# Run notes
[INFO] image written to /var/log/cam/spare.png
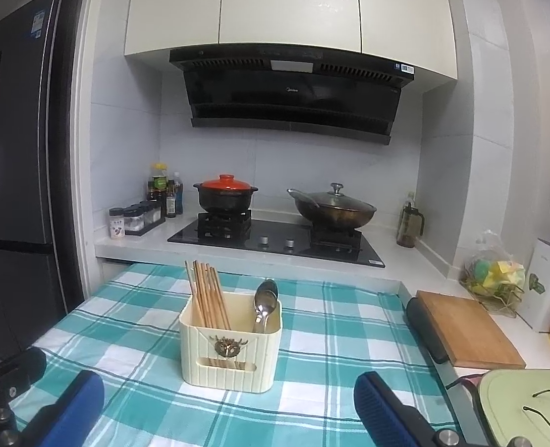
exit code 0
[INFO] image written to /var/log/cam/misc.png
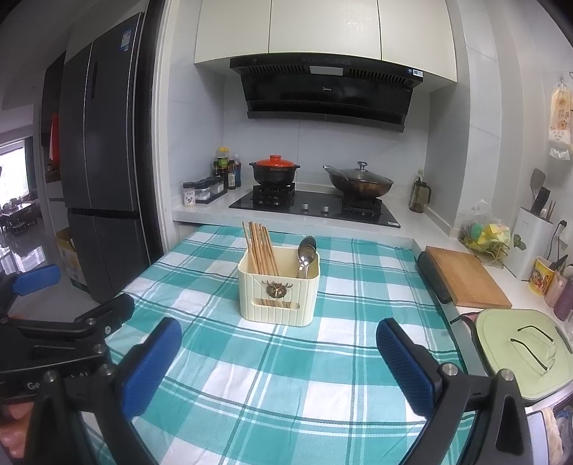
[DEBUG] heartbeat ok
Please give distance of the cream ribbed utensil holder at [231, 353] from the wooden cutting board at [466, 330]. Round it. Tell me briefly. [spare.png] Just about 21 inches.
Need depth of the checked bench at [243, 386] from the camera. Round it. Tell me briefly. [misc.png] Roughly 13 inches.
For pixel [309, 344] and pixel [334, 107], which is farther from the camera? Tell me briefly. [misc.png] Pixel [334, 107] sits farther back.
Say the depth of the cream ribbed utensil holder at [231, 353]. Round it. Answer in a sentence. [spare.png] The cream ribbed utensil holder at [231, 353] sits about 17 inches away.
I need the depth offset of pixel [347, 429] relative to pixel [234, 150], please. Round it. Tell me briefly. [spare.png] -40 inches, approximately.
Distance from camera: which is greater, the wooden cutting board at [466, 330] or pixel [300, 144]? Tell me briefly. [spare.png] Pixel [300, 144] is further.
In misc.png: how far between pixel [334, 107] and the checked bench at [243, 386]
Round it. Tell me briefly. Estimated: 49 inches.
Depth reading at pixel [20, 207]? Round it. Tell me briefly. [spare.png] 34 inches from the camera.
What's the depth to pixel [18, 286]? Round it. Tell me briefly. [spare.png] The depth is 37 inches.
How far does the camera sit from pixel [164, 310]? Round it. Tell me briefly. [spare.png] About 26 inches.
